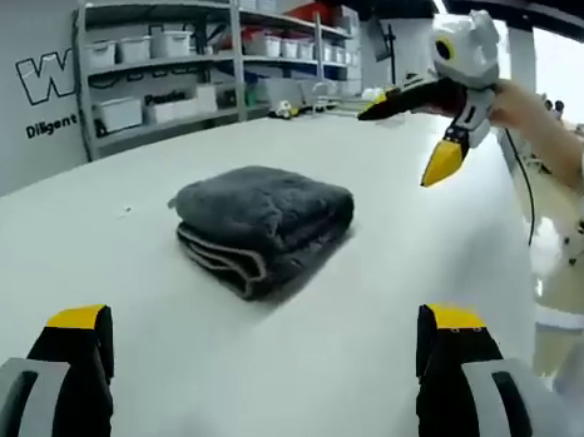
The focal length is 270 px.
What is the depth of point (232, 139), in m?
0.96
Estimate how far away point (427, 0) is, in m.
3.53
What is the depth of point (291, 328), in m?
0.21
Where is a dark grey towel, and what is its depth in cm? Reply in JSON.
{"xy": [265, 227], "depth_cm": 23.7}
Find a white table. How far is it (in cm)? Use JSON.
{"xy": [109, 232], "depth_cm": 38.1}
